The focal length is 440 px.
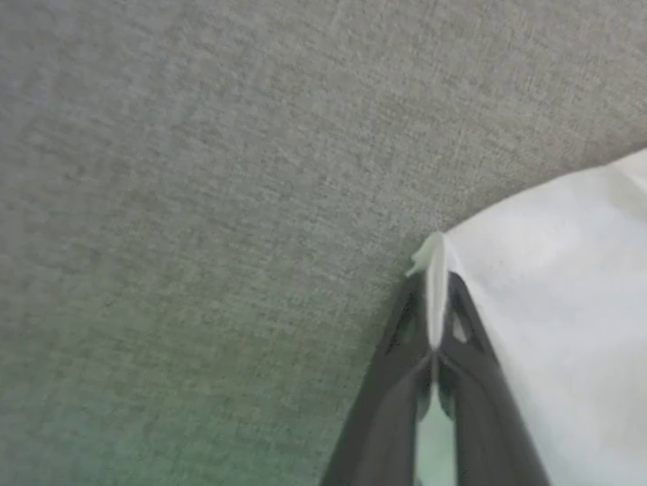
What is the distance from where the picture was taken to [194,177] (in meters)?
0.092

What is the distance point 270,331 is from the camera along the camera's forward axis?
0.307 ft

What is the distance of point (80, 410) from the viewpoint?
91 mm

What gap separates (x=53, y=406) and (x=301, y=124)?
0.070 meters

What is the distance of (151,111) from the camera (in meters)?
0.091

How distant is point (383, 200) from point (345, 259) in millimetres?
15

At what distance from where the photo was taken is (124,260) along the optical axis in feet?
0.296

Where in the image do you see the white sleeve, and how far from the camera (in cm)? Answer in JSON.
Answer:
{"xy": [635, 353], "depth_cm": 10.4}

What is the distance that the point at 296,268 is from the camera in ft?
0.308

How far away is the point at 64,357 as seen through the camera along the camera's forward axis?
9.0 cm

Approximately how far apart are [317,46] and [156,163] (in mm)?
40

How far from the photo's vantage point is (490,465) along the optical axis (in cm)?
5.8

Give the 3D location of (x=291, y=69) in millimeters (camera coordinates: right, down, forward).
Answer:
(-6, -36, 95)

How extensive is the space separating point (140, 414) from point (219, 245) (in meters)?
0.035

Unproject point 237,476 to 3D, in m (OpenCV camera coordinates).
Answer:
(-0.017, 0.048, 0.095)
